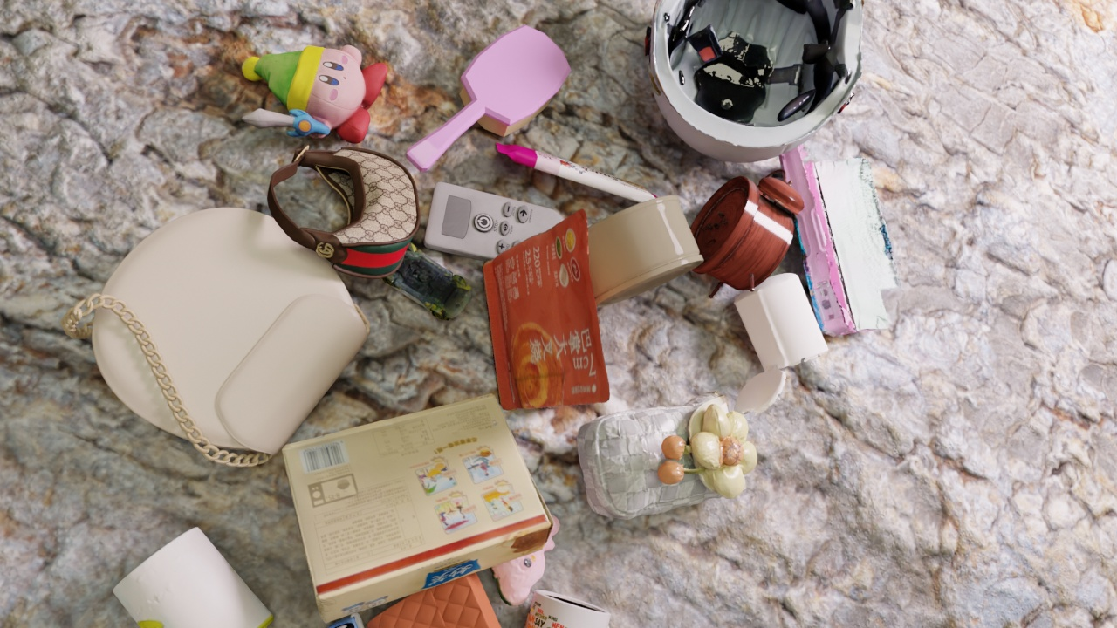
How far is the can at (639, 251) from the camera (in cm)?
85.1
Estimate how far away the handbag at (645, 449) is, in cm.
80.6
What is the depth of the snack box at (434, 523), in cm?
73.1
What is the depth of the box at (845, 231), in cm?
97.1
